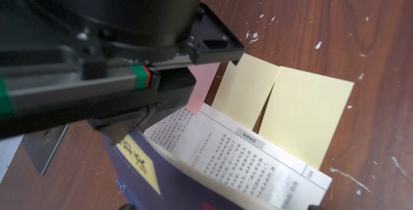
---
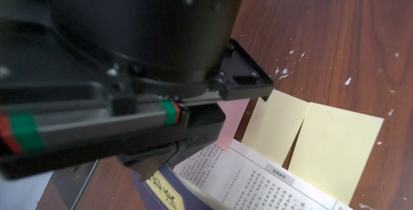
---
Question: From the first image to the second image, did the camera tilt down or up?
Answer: Up

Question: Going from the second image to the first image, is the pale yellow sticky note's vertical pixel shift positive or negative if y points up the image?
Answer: Positive

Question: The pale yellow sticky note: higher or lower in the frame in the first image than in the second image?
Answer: Higher

